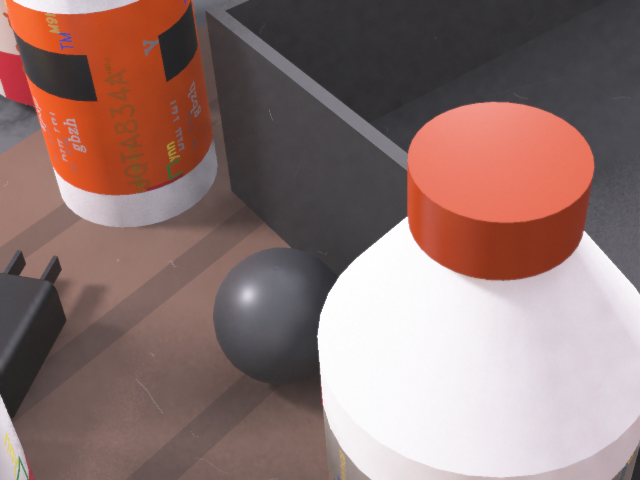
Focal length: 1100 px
depth from camera for the ball @ [273, 314]
Roughly 303 millimeters.
Please determine whether the spot at [140, 177] is closer to the camera than the spot at [345, 345]. True or false?
False.
Where along the depth axis is the bottle @ [485, 318], counting from the camera?
Roughly 183 millimeters.
In this image, is the spot at [449, 166] over 80 millimeters away from the camera? True or false?
True.
Report the depth value at the spot at [622, 2].
Roughly 459 millimeters.
the camera and the spot at [639, 316] more than 300 millimeters apart? True or false?
False.
Estimate the camera's range to the spot at [416, 406].
Roughly 189 millimeters.
I want to know how far the spot at [90, 158] is from the camera.
Roughly 361 millimeters.
